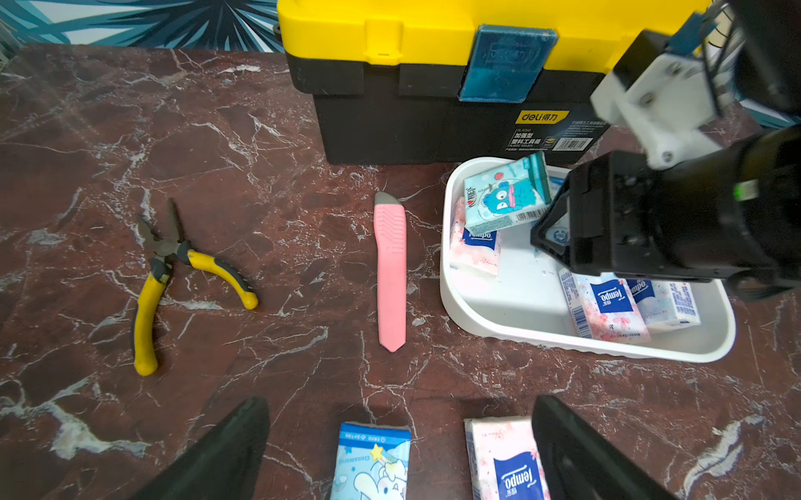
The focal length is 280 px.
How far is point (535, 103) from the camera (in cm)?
28.3
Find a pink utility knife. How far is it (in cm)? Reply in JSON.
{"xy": [389, 272], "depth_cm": 27.6}
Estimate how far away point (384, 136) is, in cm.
30.1
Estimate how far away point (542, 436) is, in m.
0.09
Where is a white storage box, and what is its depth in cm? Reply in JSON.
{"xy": [563, 343], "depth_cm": 20.6}
